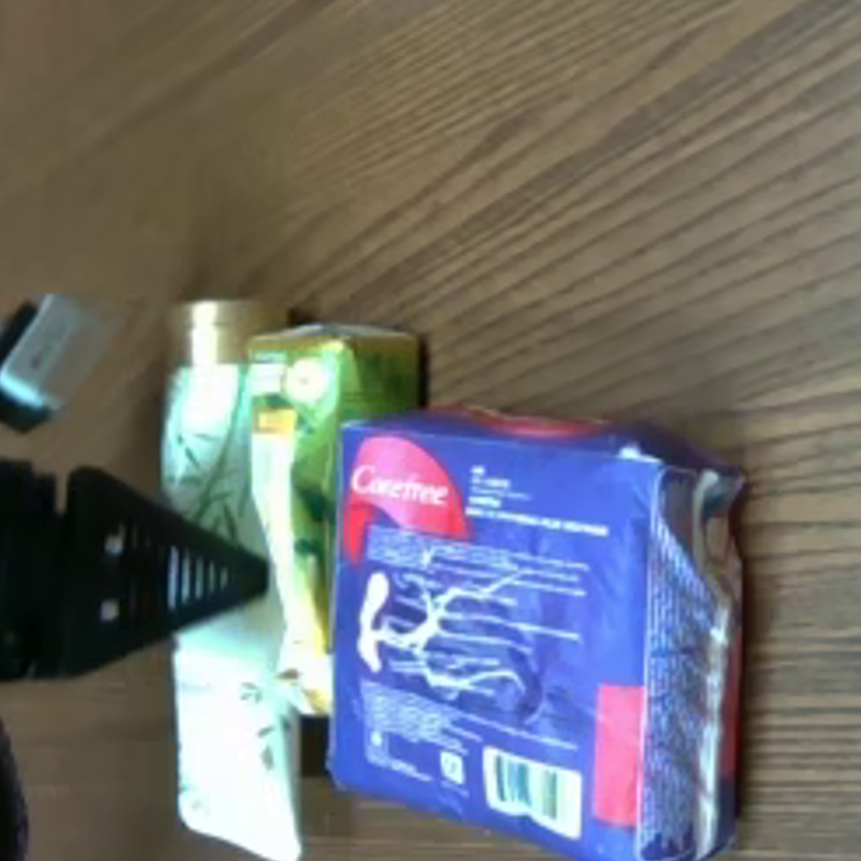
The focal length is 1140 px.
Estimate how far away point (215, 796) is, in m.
0.46
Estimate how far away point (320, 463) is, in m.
0.39
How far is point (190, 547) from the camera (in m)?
0.39
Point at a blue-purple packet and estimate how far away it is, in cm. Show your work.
Location: (540, 589)
Edges: (528, 836), (545, 420)
Size in pixels = √((545 − 528)² + (836 − 420)²) = 416 px
Actual size ≈ 11.6 cm
Distance = focal length × actual size ÷ size in pixels = 1140 × 11.6 ÷ 416 = 31.8 cm
